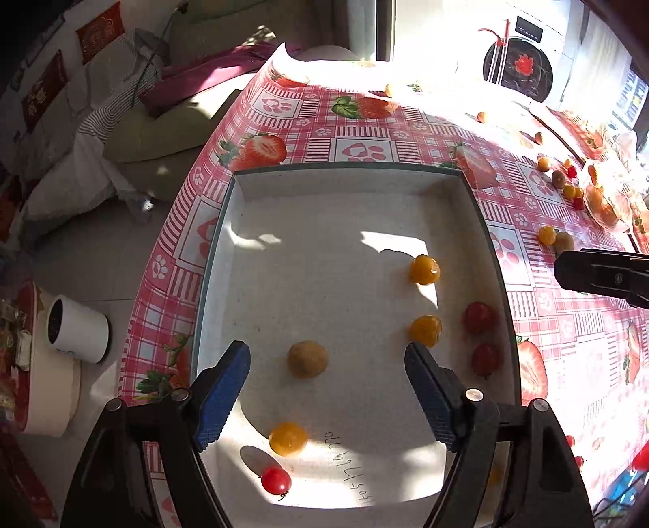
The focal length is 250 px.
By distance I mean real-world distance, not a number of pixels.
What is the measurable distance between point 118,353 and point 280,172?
1060mm

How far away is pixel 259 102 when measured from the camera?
0.960 ft

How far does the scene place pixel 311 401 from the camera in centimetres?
15.2

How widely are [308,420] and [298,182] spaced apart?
192 millimetres

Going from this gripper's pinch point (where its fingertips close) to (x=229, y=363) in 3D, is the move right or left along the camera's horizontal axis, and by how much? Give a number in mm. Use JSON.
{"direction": "left", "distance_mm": 38}

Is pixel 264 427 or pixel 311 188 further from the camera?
pixel 311 188

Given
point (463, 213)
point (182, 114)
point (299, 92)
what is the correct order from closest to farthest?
point (463, 213)
point (299, 92)
point (182, 114)

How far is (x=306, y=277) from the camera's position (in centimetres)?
19.0

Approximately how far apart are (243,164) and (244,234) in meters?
0.096

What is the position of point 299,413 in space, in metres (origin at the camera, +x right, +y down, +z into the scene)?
(-0.018, 0.090, 0.149)

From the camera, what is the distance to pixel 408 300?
7.00 inches

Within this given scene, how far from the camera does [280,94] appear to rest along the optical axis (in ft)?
1.071

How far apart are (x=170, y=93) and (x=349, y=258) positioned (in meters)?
0.908

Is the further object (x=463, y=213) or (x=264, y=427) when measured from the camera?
(x=463, y=213)

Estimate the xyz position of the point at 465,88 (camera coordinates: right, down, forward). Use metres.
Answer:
(0.286, -0.392, 0.349)

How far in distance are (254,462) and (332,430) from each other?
0.204ft

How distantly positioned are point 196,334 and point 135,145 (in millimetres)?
920

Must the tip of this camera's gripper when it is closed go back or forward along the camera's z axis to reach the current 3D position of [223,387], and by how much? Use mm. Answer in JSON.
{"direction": "back", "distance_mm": 50}

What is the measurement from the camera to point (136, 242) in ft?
3.142

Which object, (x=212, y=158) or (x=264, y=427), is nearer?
(x=264, y=427)

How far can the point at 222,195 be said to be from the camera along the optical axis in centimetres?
22.4

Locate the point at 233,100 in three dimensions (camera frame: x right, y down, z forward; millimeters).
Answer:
(-275, -522, 565)

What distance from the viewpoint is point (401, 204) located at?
0.707 feet

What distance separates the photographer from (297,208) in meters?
0.218

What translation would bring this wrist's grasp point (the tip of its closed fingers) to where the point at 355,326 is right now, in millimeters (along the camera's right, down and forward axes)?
(20, 0, 42)

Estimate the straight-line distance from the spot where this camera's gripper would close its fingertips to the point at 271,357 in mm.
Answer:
57

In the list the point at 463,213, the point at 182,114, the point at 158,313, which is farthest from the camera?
the point at 182,114
